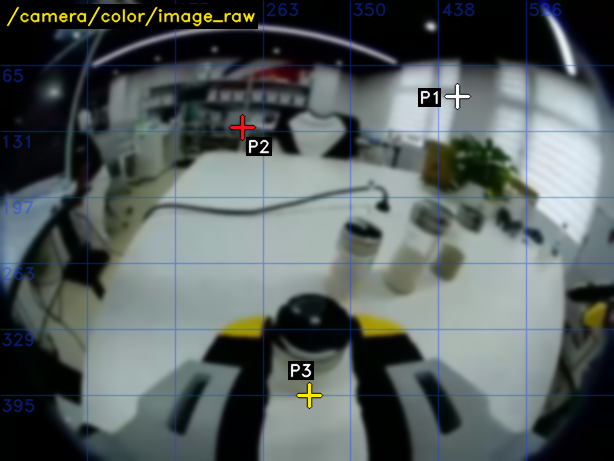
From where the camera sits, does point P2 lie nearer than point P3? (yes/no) no
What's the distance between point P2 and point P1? Just about 377.7 centimetres.
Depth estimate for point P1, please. Around 190.5 centimetres.
